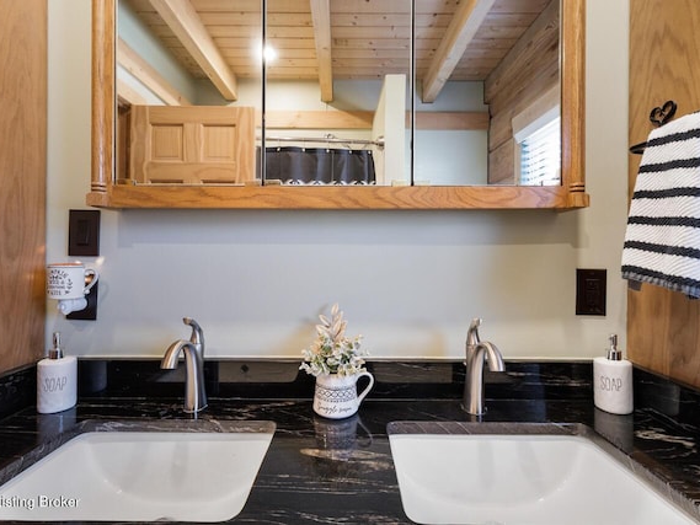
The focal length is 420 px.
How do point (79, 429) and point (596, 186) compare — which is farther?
point (596, 186)

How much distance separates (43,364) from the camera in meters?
0.92

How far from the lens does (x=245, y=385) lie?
1035mm

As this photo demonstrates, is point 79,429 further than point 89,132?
No

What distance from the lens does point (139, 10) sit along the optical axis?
0.99 m

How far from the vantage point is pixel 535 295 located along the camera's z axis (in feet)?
3.53

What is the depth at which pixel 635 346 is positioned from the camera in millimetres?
1042

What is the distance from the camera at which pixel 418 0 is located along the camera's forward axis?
0.98 meters

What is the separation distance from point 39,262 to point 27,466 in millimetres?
500

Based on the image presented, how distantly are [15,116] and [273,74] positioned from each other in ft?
1.96

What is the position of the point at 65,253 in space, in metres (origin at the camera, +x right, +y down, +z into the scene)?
(-0.72, -0.02, 1.04)

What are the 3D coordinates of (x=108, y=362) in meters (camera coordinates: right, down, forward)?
(-0.60, 0.25, 1.02)

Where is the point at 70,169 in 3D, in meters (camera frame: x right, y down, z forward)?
(-0.71, -0.24, 1.04)

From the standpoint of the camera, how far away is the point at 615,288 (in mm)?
1074

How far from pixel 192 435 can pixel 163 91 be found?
803 mm

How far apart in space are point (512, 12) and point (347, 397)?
980 mm

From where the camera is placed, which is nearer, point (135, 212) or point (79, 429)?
point (79, 429)

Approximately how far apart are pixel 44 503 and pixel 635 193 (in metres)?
1.29

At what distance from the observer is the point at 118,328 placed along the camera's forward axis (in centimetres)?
105

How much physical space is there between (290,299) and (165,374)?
364 millimetres

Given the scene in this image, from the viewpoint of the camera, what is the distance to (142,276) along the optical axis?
1052 mm
